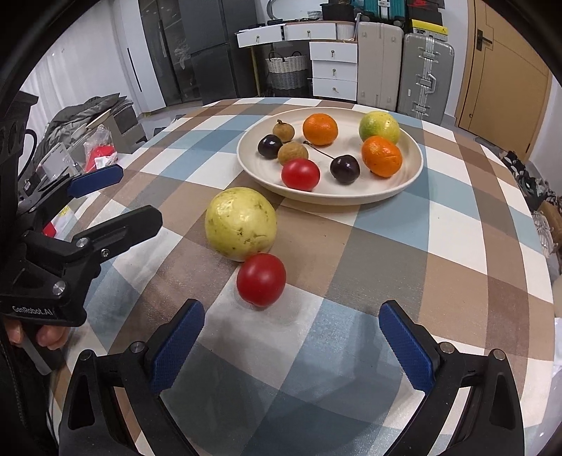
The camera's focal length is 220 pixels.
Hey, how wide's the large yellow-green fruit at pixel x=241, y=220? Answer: ~0.05 m
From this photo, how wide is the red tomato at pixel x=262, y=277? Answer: ~0.03 m
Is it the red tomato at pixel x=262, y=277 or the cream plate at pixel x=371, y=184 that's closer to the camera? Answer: The red tomato
